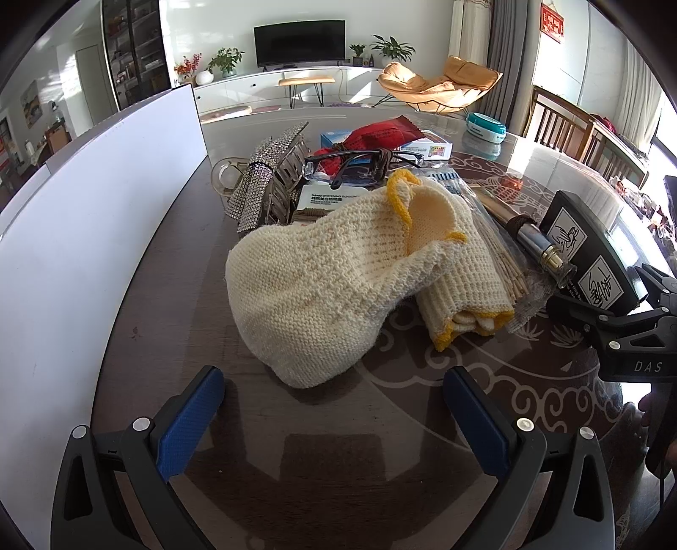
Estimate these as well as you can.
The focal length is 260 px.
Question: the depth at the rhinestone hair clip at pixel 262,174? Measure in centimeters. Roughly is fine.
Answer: Looks like 13cm.

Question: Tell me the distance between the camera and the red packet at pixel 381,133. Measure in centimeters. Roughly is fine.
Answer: The depth is 19cm.

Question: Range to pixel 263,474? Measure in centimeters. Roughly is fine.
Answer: It's 9cm away.

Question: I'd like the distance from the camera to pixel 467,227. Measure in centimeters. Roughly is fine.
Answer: Roughly 12cm.

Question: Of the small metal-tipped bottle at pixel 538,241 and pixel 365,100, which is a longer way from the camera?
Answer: Pixel 365,100, by depth.

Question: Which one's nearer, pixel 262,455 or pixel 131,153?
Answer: Pixel 262,455 is nearer.

